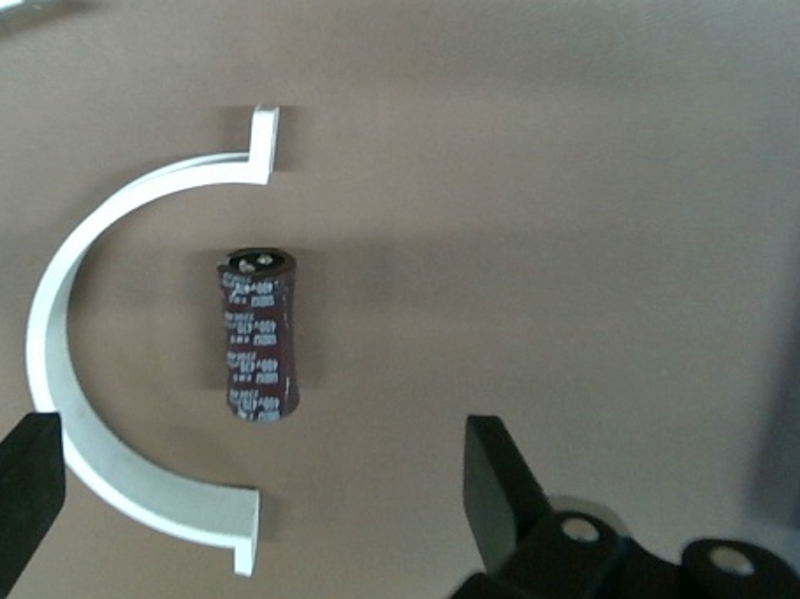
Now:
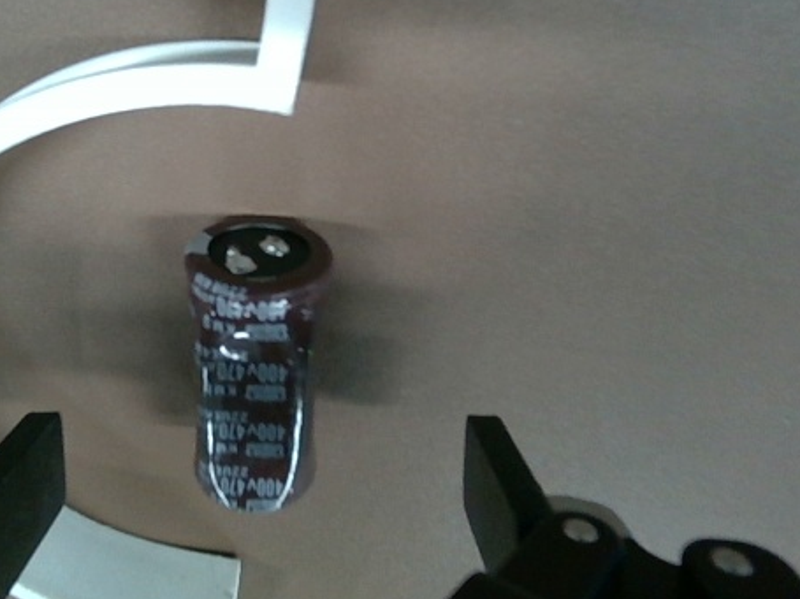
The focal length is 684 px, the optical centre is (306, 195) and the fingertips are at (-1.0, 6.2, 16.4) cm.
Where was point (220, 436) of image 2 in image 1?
[241, 370]
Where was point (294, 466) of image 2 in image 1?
[287, 388]
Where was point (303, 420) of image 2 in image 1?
[288, 357]
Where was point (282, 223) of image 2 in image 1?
[269, 250]
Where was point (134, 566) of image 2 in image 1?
[189, 494]
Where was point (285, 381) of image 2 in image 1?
[275, 330]
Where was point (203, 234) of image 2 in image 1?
[226, 257]
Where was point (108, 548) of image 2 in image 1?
[171, 485]
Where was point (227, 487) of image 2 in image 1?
[246, 405]
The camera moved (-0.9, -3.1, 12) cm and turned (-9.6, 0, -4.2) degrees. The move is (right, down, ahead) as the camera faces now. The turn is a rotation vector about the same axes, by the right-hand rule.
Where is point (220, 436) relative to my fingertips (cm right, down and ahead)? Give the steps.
Match in image 1: (241, 370)
Lens distortion: small
Without the rotation = (241, 370) rotated by (9.6, 0, 4.2) degrees = (235, 247)
Shift in y = 247 - 436 = -189 px
Pixels from centre = 247 - 195 = 52 px
Depth = (focal length * move down - pixels from centre * move ahead) / shift = (684 * (-3.1) - 52 * 12) / (-189) = (-2120.4 - 624) / (-189) = -2744.4 / (-189) = 14.5 cm
Right of the camera = (x - centre x) * depth / focal length = (220 - 306) * 14.5 / 684 = -1.8 cm
Down from the camera = (y - centre y) * depth / focal length = (436 - 195) * 14.5 / 684 = 5.1 cm
Offset = (right, down, depth) - fingertips = (-1.8, 5.1, 14.5) - (-1.0, 6.2, 16.4) = (-0.8, -1.1, -1.9) cm
Would the fingertips close on that exact spot? maybe
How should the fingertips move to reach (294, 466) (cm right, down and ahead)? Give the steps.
Match in image 1: (287, 388)
Lens distortion: small
Without the rotation = (287, 388) rotated by (9.6, 0, 4.2) degrees = (278, 267)
Shift in y = 267 - 466 = -199 px
Pixels from centre = 267 - 195 = 72 px
Depth = (focal length * move down - pixels from centre * move ahead) / shift = (684 * (-3.1) - 72 * 12) / (-199) = (-2120.4 - 864) / (-199) = -2984.4 / (-199) = 15.0 cm
Right of the camera = (x - centre x) * depth / focal length = (294 - 306) * 15.0 / 684 = -0.3 cm
Down from the camera = (y - centre y) * depth / focal length = (466 - 195) * 15.0 / 684 = 5.9 cm
Offset = (right, down, depth) - fingertips = (-0.3, 5.9, 15.0) - (-1.0, 6.2, 16.4) = (0.7, -0.3, -1.4) cm
Would the fingertips close on that exact spot? yes
